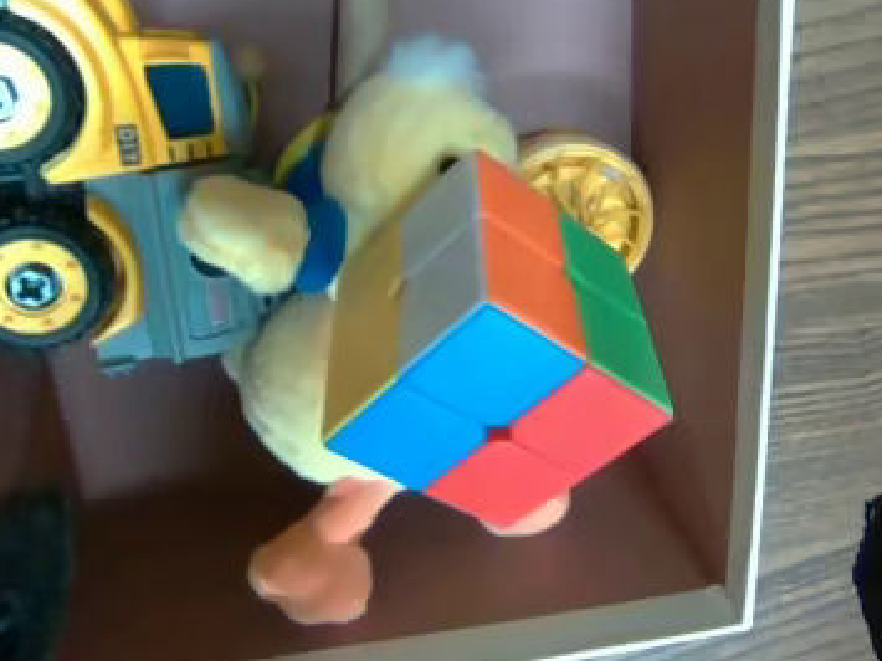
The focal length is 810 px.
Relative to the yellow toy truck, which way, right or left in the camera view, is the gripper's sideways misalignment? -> Right.
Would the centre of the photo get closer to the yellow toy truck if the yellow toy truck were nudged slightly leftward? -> No.
